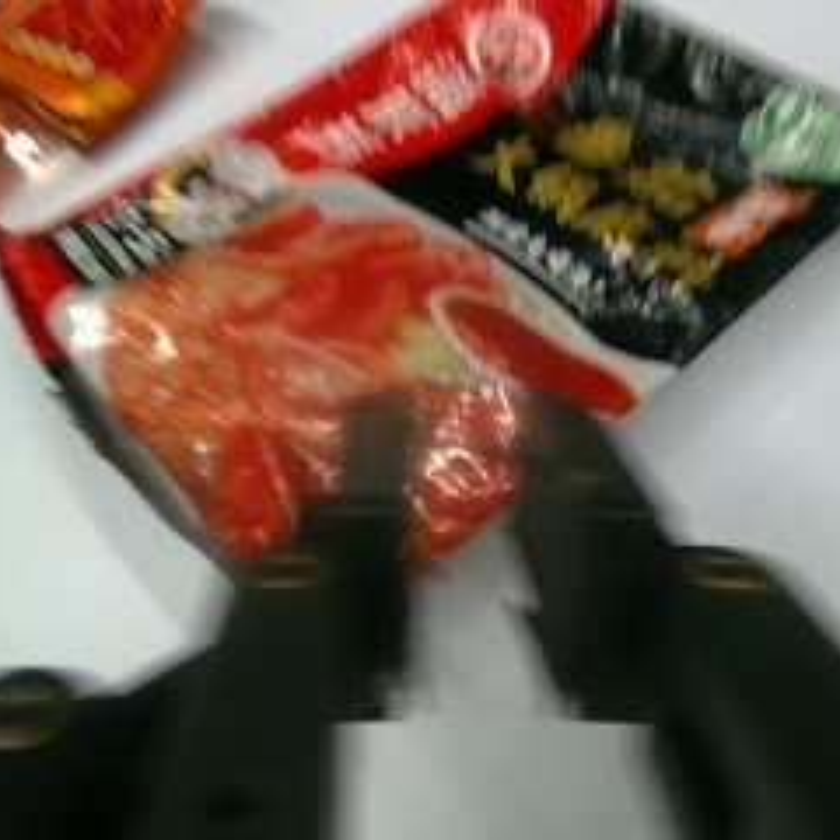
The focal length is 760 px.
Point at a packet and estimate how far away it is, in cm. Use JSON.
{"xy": [544, 141], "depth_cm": 21.6}
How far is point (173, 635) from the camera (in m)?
0.173
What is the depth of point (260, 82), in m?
0.275
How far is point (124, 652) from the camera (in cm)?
17.2
